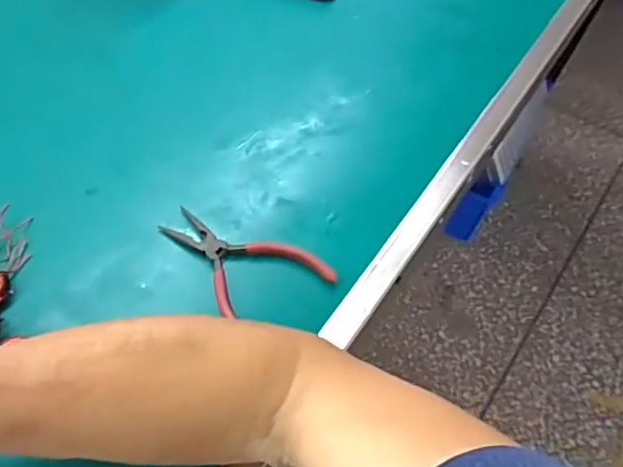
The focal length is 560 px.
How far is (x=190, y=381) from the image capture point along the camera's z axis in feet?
0.895

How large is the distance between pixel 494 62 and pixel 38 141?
41.8 cm

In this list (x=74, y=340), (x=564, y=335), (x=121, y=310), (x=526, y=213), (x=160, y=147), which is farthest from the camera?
(x=526, y=213)

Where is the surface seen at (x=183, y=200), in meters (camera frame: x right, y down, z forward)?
(-0.100, -0.026, 0.426)

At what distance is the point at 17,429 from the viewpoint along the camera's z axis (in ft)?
0.815

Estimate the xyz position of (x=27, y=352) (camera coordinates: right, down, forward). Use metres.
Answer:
(-0.134, 0.056, 0.255)

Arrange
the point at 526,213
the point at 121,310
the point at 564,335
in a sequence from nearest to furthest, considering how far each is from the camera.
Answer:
1. the point at 121,310
2. the point at 564,335
3. the point at 526,213

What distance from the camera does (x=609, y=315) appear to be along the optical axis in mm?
1236

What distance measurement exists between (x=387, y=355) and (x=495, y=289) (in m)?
0.278

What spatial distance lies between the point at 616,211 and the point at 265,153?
3.737 feet

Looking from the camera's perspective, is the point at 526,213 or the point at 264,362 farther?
the point at 526,213

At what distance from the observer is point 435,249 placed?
4.182ft

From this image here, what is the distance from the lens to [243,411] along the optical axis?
0.918 ft

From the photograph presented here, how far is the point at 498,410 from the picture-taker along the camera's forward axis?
1.115 metres

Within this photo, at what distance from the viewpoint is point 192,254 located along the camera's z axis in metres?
0.400

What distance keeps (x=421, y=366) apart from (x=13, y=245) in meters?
0.894

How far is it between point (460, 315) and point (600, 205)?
44.6cm

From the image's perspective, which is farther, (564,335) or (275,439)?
(564,335)

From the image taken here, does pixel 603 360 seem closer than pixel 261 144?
No

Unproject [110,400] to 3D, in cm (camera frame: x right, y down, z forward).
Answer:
(-9.5, 7.9, 26.3)

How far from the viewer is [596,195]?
1390 mm

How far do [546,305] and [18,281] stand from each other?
3.553 feet

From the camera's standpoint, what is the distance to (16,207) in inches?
15.59
